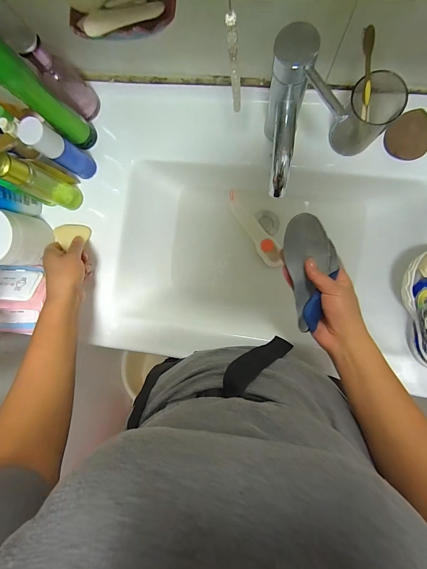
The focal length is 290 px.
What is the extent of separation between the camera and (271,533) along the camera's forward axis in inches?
5.97

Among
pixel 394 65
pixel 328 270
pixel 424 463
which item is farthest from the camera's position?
pixel 394 65

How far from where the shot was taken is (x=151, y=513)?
15.9 cm

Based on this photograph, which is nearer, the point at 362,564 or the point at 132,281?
the point at 362,564

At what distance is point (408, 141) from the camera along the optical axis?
1.452 ft

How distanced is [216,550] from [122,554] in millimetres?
48

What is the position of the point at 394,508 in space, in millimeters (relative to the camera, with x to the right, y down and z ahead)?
(104, 129, 165)

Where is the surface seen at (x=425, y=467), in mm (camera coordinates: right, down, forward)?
(216, 187, 293)

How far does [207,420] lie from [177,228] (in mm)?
427

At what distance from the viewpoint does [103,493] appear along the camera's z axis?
0.545 ft

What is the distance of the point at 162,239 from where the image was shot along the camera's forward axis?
1.957ft

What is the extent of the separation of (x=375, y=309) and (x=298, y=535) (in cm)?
49.0

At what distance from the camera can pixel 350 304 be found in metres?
0.37

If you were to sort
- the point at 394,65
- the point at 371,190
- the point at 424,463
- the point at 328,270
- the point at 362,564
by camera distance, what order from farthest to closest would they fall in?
the point at 371,190, the point at 394,65, the point at 328,270, the point at 424,463, the point at 362,564

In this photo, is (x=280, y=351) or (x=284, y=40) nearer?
(x=284, y=40)

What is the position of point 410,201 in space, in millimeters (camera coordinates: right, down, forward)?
(339, -143, 496)

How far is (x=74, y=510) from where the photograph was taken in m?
0.16

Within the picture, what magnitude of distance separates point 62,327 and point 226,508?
1.120ft

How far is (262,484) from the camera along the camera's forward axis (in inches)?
6.75

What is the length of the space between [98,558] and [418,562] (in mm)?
162

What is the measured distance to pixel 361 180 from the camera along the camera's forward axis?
548mm

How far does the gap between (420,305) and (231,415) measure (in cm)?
35.4

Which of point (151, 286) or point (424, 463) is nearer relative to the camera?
point (424, 463)
